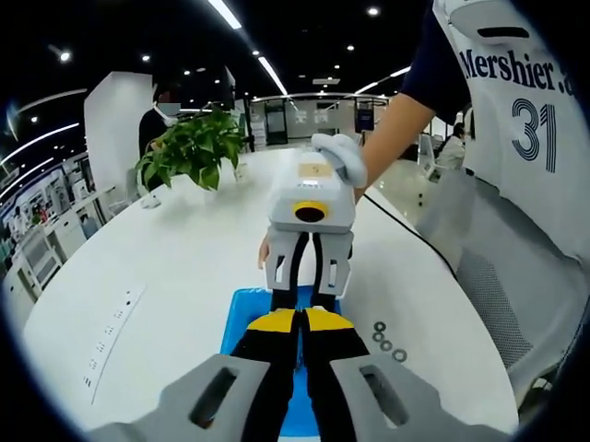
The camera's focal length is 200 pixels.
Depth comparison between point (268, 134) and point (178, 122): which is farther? point (268, 134)
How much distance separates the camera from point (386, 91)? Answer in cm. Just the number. 449.9
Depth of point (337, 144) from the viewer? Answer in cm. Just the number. 15.7
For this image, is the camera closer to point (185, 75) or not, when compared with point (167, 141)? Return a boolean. false
